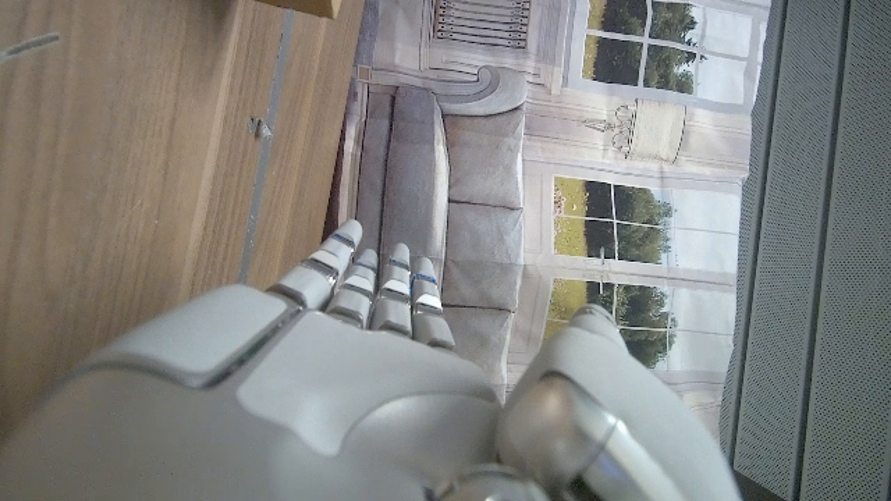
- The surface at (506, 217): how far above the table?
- 331mm
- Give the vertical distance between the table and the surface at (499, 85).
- 279mm
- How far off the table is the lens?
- 167mm
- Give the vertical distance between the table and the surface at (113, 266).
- 0mm
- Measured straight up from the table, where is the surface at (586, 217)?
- 490mm
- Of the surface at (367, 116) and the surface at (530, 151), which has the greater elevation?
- the surface at (530, 151)
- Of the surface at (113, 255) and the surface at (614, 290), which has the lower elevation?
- the surface at (113, 255)
